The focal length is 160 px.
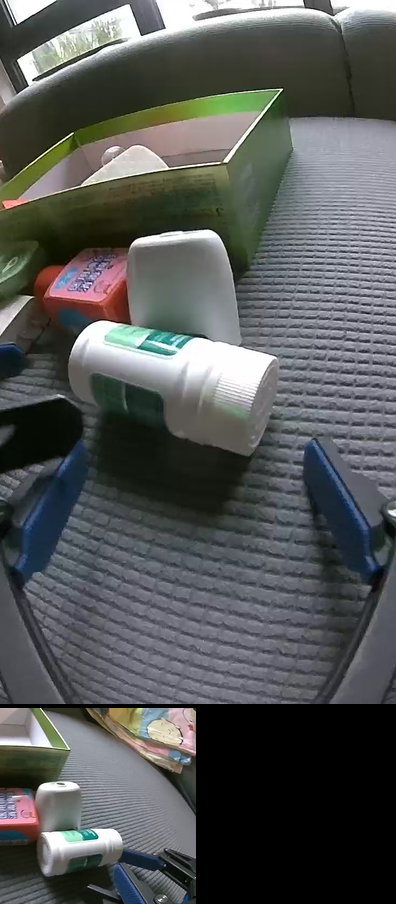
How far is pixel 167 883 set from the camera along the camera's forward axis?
0.23 meters

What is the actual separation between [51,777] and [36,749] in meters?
0.05

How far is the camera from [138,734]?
0.65 metres

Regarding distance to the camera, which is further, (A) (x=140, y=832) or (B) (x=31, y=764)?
(A) (x=140, y=832)

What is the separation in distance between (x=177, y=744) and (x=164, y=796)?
0.31 meters

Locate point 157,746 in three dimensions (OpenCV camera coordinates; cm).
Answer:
(26.0, -24.6, 63.6)

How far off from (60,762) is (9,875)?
13.1cm

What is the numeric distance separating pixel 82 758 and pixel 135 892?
0.927ft

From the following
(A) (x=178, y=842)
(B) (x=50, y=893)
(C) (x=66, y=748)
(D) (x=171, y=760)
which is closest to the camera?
(B) (x=50, y=893)

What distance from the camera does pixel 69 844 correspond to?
5.06 inches

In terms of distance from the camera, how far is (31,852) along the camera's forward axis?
14.6cm

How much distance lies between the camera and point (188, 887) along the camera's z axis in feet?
0.45

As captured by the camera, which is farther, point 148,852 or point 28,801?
point 148,852

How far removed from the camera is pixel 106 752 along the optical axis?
1.382 feet

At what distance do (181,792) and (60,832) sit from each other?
645 mm

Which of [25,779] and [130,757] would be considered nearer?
[25,779]

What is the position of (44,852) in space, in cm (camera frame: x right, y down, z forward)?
(-4.3, 3.8, 12.6)

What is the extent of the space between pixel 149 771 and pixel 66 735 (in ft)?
0.98

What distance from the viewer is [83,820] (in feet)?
0.69

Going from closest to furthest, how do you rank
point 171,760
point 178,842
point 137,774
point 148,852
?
point 148,852
point 178,842
point 137,774
point 171,760

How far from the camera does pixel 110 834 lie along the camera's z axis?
162 mm

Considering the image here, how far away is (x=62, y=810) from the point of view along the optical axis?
15.1 centimetres

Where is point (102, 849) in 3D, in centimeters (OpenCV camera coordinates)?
(0.5, 3.9, 14.9)
